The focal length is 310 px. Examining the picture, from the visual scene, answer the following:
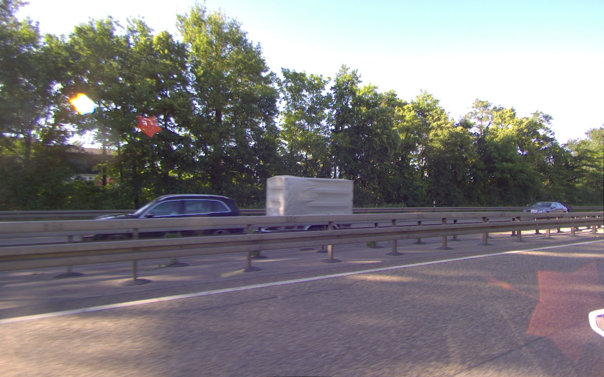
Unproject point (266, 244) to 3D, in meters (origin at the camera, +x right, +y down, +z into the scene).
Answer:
(-0.74, 1.01, 6.06)

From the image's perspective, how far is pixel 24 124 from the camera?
17.3 m

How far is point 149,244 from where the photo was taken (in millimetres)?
5014

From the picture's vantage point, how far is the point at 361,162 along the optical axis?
28.4 metres

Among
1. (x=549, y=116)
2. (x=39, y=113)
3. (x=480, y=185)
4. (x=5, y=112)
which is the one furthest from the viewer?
(x=549, y=116)

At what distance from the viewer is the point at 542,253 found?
806cm

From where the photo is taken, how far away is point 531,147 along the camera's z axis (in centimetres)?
4012

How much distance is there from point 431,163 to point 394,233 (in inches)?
1108

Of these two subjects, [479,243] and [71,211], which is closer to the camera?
[479,243]

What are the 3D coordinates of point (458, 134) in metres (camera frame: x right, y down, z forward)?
(15.76, -5.56, 31.68)

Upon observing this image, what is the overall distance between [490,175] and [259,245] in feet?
136

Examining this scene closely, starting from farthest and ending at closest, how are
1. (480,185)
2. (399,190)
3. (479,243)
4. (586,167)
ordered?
(586,167), (480,185), (399,190), (479,243)

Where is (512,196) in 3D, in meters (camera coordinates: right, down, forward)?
(26.38, 0.67, 39.30)

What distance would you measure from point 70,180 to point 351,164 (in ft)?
68.3

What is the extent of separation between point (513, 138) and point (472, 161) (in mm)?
9827

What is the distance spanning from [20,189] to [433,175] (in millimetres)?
34312

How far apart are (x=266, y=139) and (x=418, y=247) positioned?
16.2 metres

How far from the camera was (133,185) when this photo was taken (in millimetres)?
19760

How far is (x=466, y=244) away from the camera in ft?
30.8

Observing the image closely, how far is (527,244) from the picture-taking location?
944 centimetres

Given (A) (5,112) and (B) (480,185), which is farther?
(B) (480,185)

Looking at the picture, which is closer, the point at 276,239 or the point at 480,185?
the point at 276,239

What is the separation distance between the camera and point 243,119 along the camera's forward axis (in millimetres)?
21424
